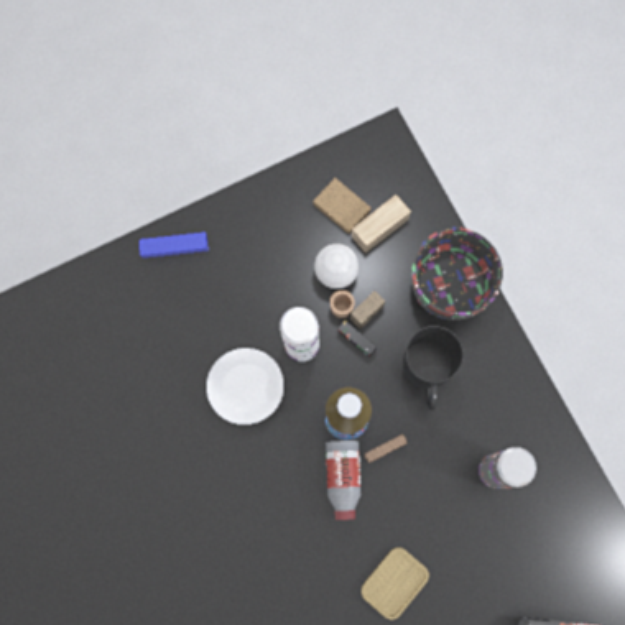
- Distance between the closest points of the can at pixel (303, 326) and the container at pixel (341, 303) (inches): 1.7 in
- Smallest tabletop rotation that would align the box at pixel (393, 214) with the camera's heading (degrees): 56°
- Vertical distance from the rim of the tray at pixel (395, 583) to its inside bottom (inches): 0.4 in
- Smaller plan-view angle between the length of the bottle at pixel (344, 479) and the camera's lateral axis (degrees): 88°
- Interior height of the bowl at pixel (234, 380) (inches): 0.9 in
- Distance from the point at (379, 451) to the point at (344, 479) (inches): 2.8 in
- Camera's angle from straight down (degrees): 15°
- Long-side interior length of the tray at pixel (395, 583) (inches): 3.4 in
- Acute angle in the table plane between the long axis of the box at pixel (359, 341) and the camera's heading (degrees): 45°
